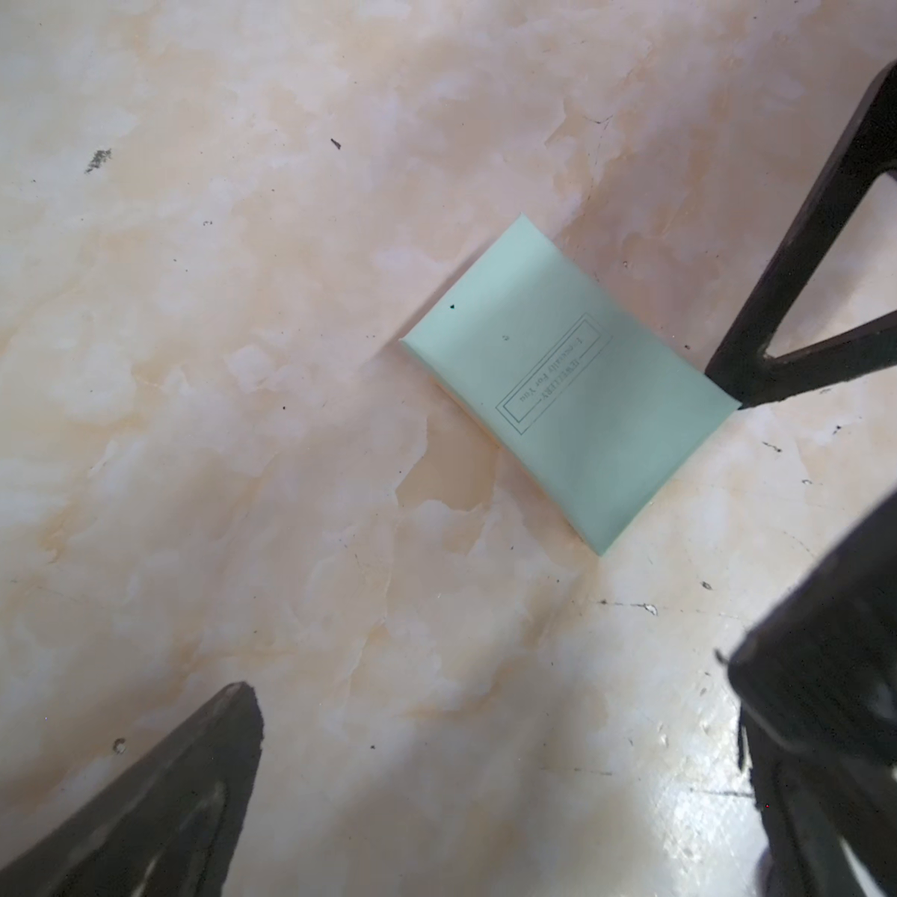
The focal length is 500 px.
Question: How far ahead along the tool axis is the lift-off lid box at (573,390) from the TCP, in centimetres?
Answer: 5.8cm

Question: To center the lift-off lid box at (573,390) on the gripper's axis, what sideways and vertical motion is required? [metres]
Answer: right by 0.020m, then up by 0.037m

